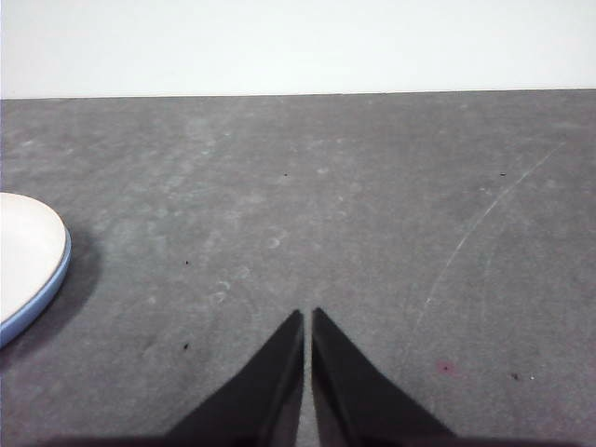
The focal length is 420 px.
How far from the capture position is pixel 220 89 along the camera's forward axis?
70.4 centimetres

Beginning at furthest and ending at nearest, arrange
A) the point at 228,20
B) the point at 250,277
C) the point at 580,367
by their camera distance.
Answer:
the point at 228,20 → the point at 250,277 → the point at 580,367

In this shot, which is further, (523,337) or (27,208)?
(27,208)

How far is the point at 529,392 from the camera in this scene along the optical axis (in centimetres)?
23.2

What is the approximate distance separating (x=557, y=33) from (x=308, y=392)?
0.649m

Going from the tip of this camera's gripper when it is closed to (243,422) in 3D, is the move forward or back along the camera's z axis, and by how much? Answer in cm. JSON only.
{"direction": "back", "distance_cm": 5.3}

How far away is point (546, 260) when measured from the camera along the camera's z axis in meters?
0.325

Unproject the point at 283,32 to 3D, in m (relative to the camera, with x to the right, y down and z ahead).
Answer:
(-0.034, -0.292, 0.647)

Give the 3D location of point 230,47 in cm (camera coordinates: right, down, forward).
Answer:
(-11.8, -27.7, 66.6)

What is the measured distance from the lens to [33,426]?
0.738 ft

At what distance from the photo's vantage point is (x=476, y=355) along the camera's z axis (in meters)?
0.253

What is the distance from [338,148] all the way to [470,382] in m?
0.338

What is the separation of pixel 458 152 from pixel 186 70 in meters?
0.455

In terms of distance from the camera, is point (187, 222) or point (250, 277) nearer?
point (250, 277)

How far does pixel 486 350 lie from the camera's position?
0.841ft

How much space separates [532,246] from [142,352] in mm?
301

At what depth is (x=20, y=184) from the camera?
47.4cm

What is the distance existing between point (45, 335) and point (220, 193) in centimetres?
20.7

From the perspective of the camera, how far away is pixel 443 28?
627mm

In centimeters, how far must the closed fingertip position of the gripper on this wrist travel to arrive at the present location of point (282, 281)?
19.4

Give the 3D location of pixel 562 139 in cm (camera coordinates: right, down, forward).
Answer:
(31.0, -10.1, 51.0)

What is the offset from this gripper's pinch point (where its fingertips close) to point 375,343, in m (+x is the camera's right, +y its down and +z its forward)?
(0.043, 0.046, 0.140)

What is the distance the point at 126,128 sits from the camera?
0.609 meters

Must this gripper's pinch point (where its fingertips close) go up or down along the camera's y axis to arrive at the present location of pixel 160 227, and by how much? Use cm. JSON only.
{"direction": "up", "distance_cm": 2.5}

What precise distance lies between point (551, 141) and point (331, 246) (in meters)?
0.336

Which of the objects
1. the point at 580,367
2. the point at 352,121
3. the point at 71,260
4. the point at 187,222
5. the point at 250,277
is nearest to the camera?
the point at 580,367

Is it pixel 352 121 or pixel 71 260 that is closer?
pixel 71 260
